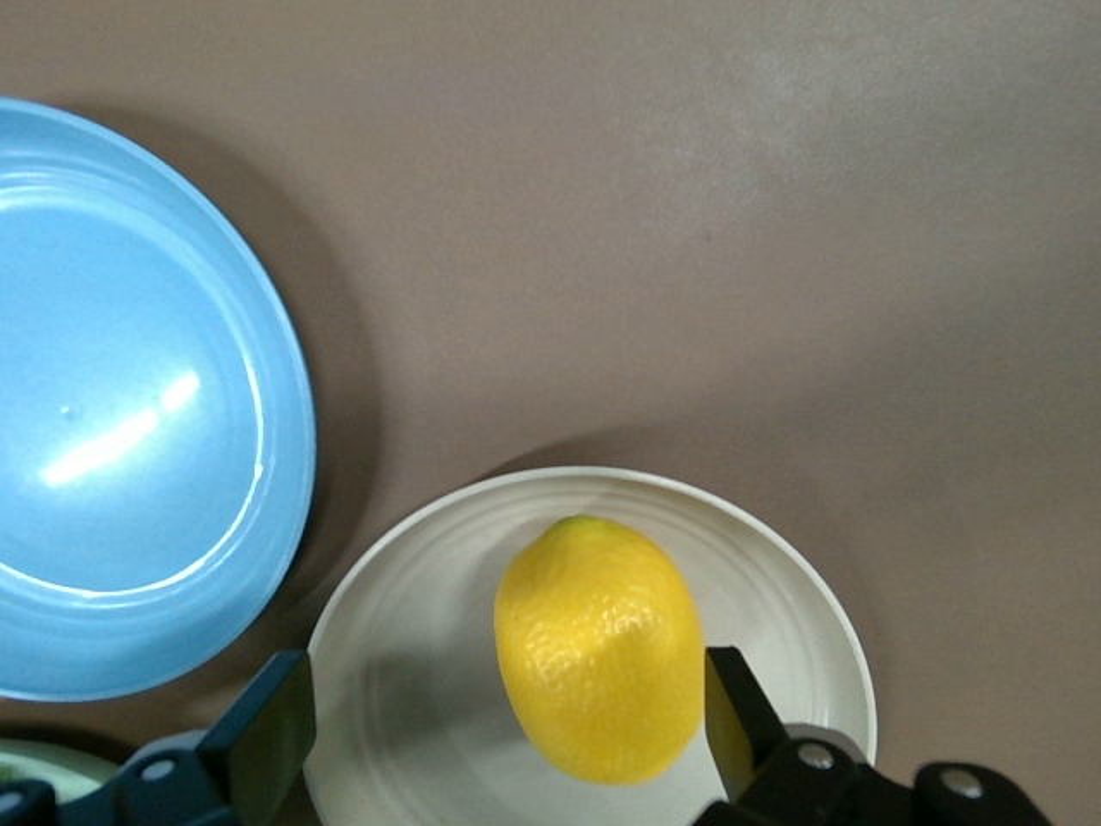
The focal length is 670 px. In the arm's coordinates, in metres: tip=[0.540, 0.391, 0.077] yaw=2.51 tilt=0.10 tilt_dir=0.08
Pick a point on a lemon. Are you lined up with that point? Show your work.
Lemon: at (597, 632)
Spot straight below the gripper: (526, 594)
Error right in the image ≈ 0.021 m
Error up in the image ≈ -0.007 m
Image right, in the arm's axes = (cos(yaw), sin(yaw)) = (cos(2.51), sin(2.51)) = (-0.807, 0.590)
Image up, in the arm's axes = (-sin(yaw), cos(yaw)) = (-0.590, -0.807)
Move = error right × image right + error up × image up = 0.021 × (-0.807, 0.590) + (-0.007) × (-0.590, -0.807) = (-0.013, 0.018) m
New position = tip + move = (0.540, 0.391) + (-0.013, 0.018) = (0.527, 0.409) m
Distance to move = √((-0.013)² + 0.018²) = 0.022 m
Lined up (within 0.02 m)? 0.022 ≥ 0.02, so no
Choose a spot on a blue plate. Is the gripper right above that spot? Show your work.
Blue plate: at (159, 437)
Spot straight below the gripper: (526, 594)
Error right in the image ≈ -0.133 m
Error up in the image ≈ 0.039 m
Image right, in the arm's axes = (cos(yaw), sin(yaw)) = (cos(2.51), sin(2.51)) = (-0.807, 0.590)
Image up, in the arm's axes = (-sin(yaw), cos(yaw)) = (-0.590, -0.807)
Move = error right × image right + error up × image up = -0.133 × (-0.807, 0.590) + 0.039 × (-0.590, -0.807) = (0.084, -0.110) m
New position = tip + move = (0.540, 0.391) + (0.084, -0.110) = (0.624, 0.281) m
Distance to move = √(0.084² + (-0.110)²) = 0.138 m
Lined up (within 0.02 m)? 0.138 ≥ 0.02, so no
